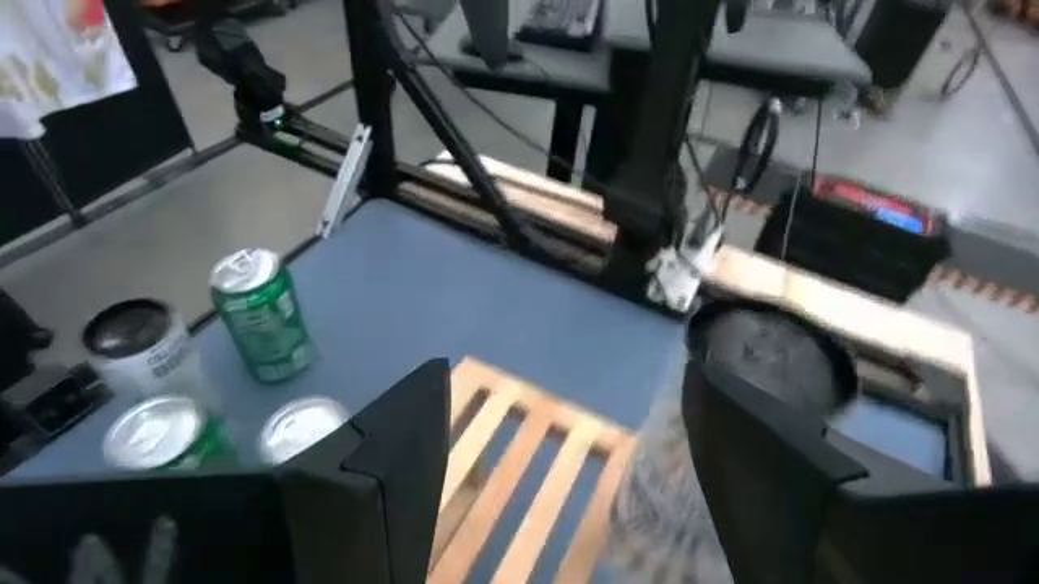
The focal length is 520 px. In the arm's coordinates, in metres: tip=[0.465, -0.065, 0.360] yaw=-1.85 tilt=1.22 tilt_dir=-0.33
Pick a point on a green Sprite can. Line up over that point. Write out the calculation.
Green Sprite can: at (250, 281)
Going straight down, the gripper lands: below the image
Offset right in the image ~ -0.216 m
Offset up in the image ~ 0.263 m
Image right, in the arm's axes = (cos(yaw), sin(yaw)) = (cos(-1.85), sin(-1.85)) = (-0.276, -0.961)
Image up, in the arm's axes = (-sin(yaw), cos(yaw)) = (0.961, -0.276)
Move = offset right * image right + offset up * image up = -0.216 * (-0.276, -0.961) + 0.263 * (0.961, -0.276) = (0.312, 0.135) m
Goal = tip + move = (0.465, -0.065) + (0.312, 0.135) = (0.777, 0.070) m
Length of the move = sqrt(0.312**2 + 0.135**2) = 0.340 m
Lined up already (within 0.02 m)? 0.340 >= 0.02, so no
